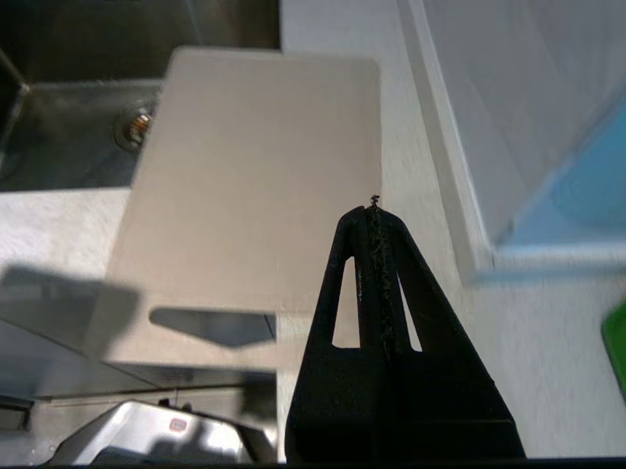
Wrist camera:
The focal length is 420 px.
**From this vantage point, how far off is the point at <312, 110>? Give it in centimeters.**
46.8 cm

**Measure the straight-line distance from the point at <286, 124> to the point at <96, 105>. Give it in centimeters.**
45.9 cm

**Calculate the distance from the point at <38, 357> to the point at <128, 137>. Give it in centimeters.**
37.7 cm

**Guess how far the point at <222, 236> is from the lens. Give it in centimeters.**
39.7 cm

**Less than 50 cm from the camera: is that where the point at <96, 105> is? (Y/N)**
N

**Is the point at <38, 357> more remote from the camera than the point at <286, 124>? (Y/N)**
Y

**What's nearer the camera in this picture, the point at <445, 95> or the point at <128, 137>?**
The point at <445, 95>

